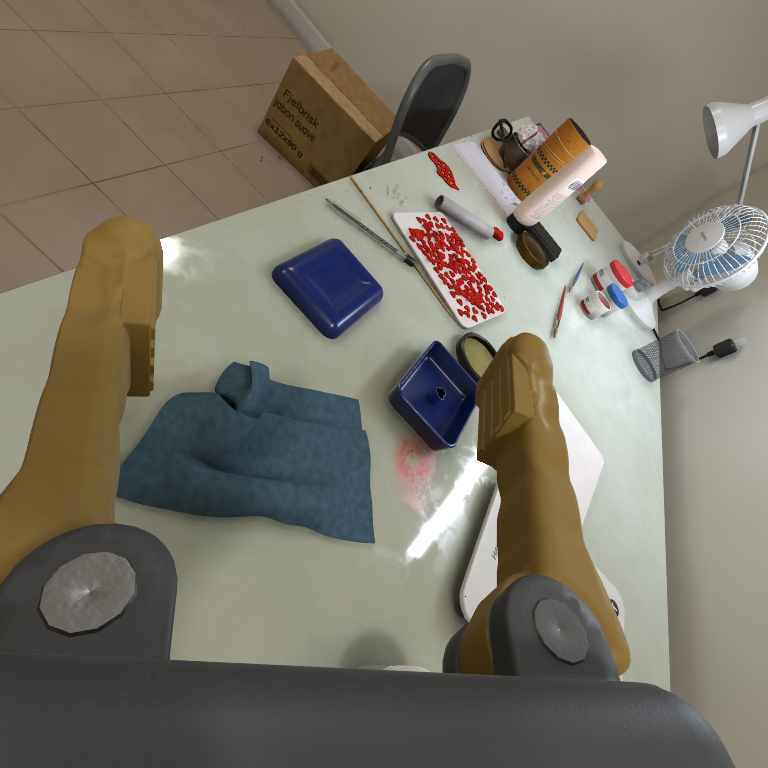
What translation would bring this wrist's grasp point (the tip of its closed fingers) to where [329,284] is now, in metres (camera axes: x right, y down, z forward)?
(-0.042, -0.081, 0.304)

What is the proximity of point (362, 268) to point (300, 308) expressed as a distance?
10.2 cm

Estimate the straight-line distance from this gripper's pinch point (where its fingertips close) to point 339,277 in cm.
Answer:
33.3

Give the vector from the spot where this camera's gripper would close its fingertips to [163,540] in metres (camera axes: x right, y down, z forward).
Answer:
(-0.121, 0.115, 0.129)

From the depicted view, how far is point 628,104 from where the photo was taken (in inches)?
74.04

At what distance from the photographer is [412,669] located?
0.867 feet

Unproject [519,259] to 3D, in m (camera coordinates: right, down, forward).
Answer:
(0.258, -0.237, 0.822)

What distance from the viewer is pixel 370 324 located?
1.546 feet

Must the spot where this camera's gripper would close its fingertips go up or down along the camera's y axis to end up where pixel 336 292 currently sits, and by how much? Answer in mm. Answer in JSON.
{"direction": "up", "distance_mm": 73}

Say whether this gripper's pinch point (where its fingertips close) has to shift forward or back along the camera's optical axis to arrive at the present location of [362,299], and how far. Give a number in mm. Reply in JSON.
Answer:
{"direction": "forward", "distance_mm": 322}

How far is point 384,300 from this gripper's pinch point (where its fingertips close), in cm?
38.0

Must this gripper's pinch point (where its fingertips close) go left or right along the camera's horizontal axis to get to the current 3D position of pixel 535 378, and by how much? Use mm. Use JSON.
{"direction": "right", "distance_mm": 57}

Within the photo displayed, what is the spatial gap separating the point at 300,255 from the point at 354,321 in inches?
3.34

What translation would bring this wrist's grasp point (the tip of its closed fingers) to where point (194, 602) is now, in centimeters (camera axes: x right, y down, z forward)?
(-10.1, 15.0, 12.5)

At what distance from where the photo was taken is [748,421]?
795 millimetres

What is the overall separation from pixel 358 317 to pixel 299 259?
0.08 meters

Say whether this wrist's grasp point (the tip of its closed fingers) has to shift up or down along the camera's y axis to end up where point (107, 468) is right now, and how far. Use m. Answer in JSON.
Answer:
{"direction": "down", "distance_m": 0.032}

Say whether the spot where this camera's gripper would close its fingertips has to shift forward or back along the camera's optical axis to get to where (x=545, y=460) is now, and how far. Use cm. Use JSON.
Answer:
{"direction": "back", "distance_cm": 3.2}

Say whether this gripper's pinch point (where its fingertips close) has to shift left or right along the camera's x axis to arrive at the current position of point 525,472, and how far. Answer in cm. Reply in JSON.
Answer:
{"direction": "right", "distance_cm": 4.6}

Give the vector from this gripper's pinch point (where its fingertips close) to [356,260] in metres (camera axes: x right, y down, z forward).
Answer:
(-0.018, -0.117, 0.346)
